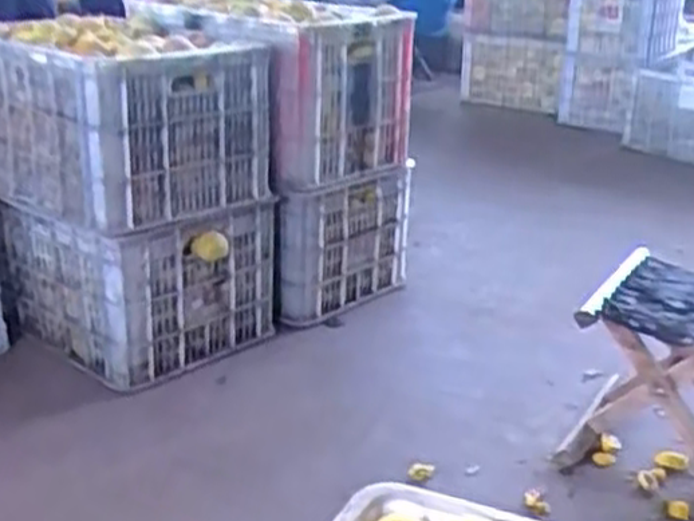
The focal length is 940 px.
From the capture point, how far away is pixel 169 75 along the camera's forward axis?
135.0cm

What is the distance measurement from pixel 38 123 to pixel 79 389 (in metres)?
0.434

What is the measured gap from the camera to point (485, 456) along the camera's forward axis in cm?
141.3

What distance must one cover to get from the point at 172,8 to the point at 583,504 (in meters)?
1.078

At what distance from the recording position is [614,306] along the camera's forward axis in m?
1.300

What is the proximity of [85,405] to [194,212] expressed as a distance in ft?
1.182

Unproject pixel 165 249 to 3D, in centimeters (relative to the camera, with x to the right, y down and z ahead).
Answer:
(-27.7, -1.7, 144.5)

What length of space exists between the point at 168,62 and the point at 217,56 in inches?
3.76

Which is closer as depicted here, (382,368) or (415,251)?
(382,368)

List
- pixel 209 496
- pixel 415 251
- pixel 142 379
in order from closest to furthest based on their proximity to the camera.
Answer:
pixel 209 496 < pixel 142 379 < pixel 415 251

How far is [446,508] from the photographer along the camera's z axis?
0.832 metres

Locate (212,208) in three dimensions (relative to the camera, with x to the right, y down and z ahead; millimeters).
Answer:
(-209, -81, 1466)

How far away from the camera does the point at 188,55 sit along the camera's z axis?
1.358m

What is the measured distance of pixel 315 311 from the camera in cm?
174.2

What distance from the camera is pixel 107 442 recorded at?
142.6 centimetres

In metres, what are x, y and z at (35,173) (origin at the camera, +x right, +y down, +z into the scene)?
(-0.489, -0.137, 1.493)

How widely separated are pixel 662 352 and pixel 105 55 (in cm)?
88.8

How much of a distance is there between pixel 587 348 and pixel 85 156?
873mm

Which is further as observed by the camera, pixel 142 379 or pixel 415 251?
pixel 415 251

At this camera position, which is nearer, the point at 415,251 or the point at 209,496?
the point at 209,496

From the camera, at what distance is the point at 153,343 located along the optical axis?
1509mm

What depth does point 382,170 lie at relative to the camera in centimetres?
170.6

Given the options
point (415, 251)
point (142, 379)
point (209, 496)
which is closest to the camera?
point (209, 496)
